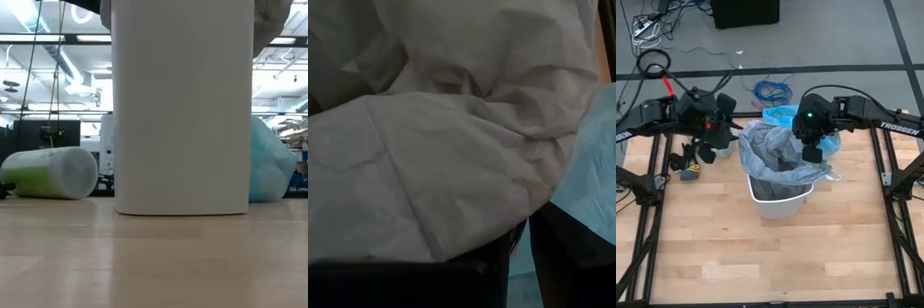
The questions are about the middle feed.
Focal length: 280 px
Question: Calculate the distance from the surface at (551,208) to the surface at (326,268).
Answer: About 65 mm.

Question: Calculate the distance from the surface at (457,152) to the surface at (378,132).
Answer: About 22 mm.

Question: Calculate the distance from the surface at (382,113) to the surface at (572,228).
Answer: About 60 mm.

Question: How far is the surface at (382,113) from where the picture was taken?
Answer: About 80 mm.

